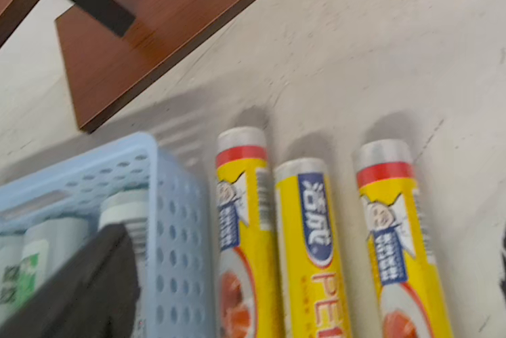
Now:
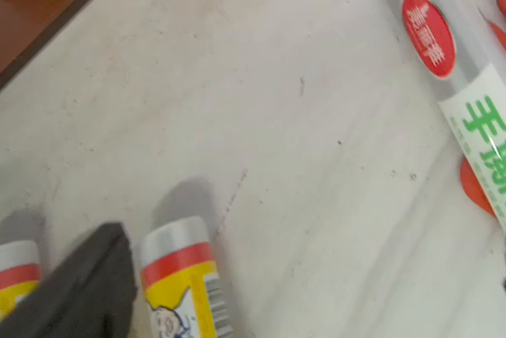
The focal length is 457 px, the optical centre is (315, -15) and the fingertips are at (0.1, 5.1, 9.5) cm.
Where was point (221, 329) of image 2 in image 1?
[424, 235]
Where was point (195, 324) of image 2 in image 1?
[406, 222]
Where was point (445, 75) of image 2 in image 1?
out of view
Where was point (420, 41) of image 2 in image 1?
out of view
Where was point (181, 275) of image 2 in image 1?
[394, 182]
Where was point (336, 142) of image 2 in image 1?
out of view
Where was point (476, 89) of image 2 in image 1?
out of view
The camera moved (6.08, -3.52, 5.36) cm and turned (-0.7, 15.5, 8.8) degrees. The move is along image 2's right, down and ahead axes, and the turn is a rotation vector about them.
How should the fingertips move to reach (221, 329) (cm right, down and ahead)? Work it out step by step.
Match in image 1: (424, 235)
Lens distortion: small
Without the rotation = (424, 235) rotated by (0.7, -15.5, -8.8) degrees = (333, 209)
Parallax in y = 209 - 329 = -120 px
Pixels from centre = 209 - (-15) = 224 px
Depth = (focal length · move down - pixels from centre · move ahead) / parallax = (457 · (-3.52) - 224 · 5.36) / (-120) = (-1608.64 - 1200.64) / (-120) = -2809.28 / (-120) = 23.4 cm
Right of the camera ≈ -4.9 cm
Down from the camera ≈ 16.5 cm
Offset = (right, down, depth) - fingertips = (-4.9, 16.5, 23.4) - (0.1, 5.1, 9.5) = (-5.0, 11.4, 13.9) cm
If I closed now, would that point be between the fingertips? no
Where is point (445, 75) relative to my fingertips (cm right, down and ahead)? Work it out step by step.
Match in image 1: out of view, so can't triangulate
Depth ≈ 26.0 cm
Right of the camera ≈ 7.4 cm
Down from the camera ≈ 4.8 cm
Offset = (right, down, depth) - fingertips = (7.4, 4.8, 26.0) - (0.1, 5.1, 9.5) = (7.3, -0.3, 16.5) cm
If I closed now, would that point be between the fingertips? no
